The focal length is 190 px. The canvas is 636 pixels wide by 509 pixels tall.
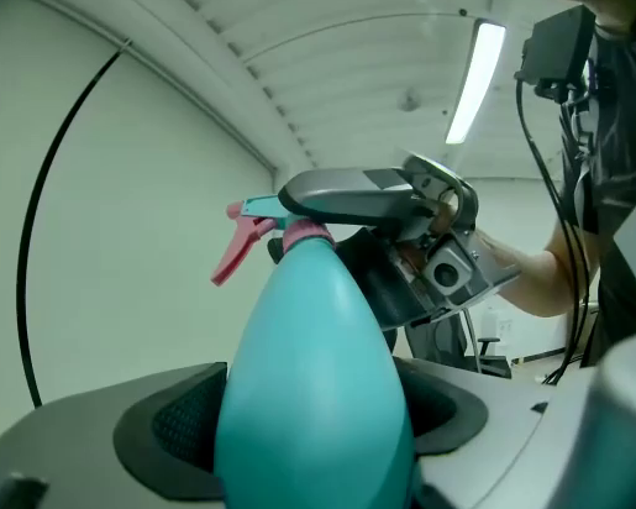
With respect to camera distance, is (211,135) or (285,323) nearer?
(285,323)

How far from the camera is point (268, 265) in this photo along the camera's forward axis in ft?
5.758

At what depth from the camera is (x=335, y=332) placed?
0.248 ft

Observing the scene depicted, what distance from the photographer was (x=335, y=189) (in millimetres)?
97

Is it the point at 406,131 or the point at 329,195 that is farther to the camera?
the point at 406,131

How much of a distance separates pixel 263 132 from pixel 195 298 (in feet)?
4.791

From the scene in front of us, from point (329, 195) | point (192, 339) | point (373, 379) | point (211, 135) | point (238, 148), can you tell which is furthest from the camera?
point (238, 148)

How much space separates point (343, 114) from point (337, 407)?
2177 millimetres

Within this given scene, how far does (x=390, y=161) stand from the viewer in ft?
7.768

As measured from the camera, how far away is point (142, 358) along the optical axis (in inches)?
22.98

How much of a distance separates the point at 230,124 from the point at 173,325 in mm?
1544

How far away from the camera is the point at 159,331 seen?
702 millimetres

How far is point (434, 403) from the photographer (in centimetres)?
6.3

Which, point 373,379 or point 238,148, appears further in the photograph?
point 238,148

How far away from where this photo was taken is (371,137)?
6.409ft

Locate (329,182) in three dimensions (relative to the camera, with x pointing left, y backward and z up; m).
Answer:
(-0.006, -0.098, 0.039)

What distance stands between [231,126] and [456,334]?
2.443m

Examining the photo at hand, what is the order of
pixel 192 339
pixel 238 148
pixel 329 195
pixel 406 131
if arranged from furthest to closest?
pixel 406 131
pixel 238 148
pixel 192 339
pixel 329 195

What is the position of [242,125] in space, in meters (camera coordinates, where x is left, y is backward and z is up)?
(0.611, -1.341, 1.100)

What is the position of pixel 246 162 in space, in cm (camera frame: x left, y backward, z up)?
(63.5, -154.3, 84.6)

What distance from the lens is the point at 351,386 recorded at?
62 mm

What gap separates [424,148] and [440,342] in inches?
86.67

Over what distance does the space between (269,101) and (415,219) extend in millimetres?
1940
